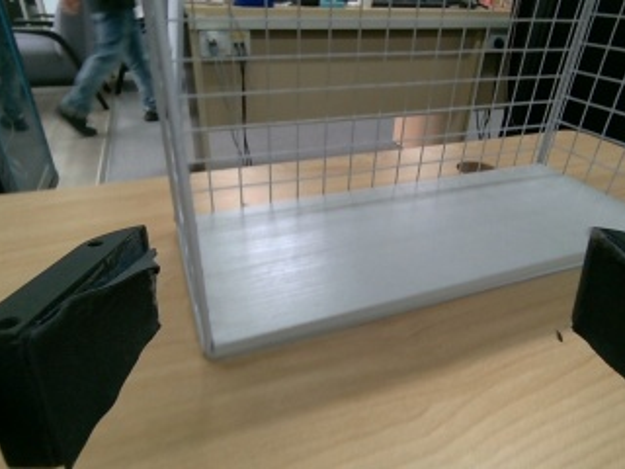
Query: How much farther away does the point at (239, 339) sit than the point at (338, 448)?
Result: About 4.1 centimeters.
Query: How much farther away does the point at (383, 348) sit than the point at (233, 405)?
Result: About 3.4 centimeters.
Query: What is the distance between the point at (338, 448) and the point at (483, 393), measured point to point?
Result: Roughly 8.5 centimeters in a straight line.
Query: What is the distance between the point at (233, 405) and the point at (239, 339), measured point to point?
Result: Roughly 3.7 centimeters in a straight line.
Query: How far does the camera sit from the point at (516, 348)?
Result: Around 25.4 centimeters.
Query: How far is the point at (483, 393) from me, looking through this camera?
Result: I'd estimate 22.6 centimeters.
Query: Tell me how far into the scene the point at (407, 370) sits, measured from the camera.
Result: 23.9 centimeters or so.
